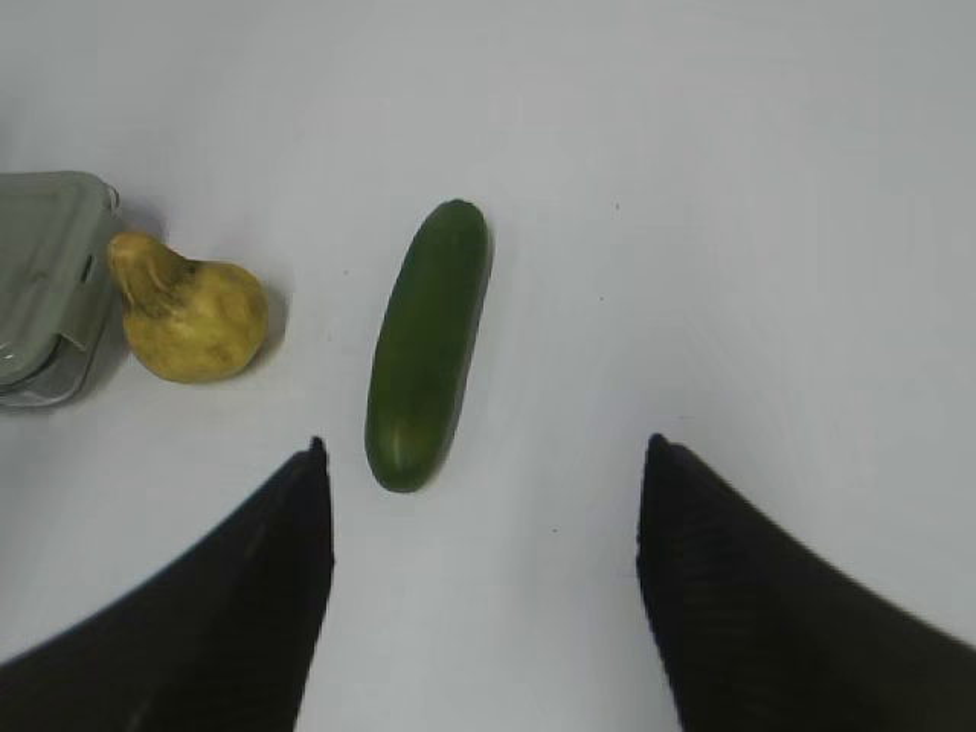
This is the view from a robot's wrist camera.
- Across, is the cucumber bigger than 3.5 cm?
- yes
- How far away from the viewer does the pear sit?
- 38.9 cm
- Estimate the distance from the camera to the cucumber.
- 38.7 cm
